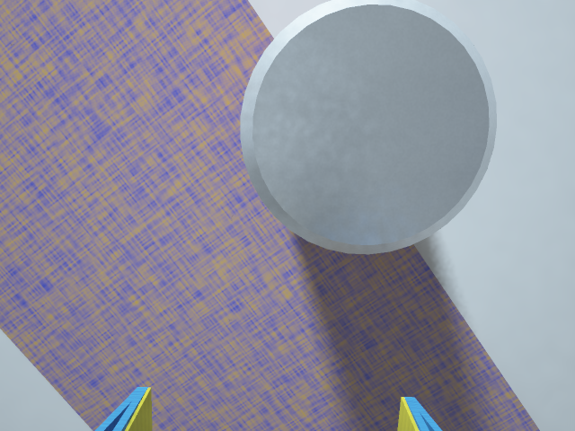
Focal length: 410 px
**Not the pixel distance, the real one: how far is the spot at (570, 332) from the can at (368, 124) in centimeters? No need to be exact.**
22 cm

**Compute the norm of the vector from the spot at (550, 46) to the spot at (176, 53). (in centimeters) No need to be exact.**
20 cm

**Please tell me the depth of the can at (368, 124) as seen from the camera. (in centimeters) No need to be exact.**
12 cm

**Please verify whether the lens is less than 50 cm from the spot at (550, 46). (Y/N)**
Y

